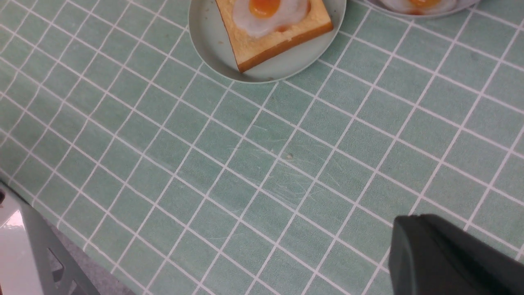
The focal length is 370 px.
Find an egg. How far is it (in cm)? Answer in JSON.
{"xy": [260, 15], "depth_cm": 42.3}
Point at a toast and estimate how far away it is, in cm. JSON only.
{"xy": [254, 49], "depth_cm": 43.1}
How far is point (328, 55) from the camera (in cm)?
43.3
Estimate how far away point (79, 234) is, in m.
0.46
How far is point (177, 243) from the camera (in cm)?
42.5
